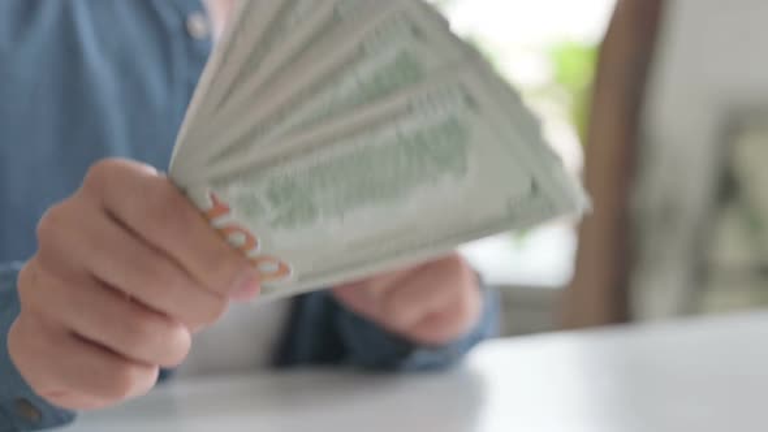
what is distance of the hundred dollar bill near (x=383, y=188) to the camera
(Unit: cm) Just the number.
51.7
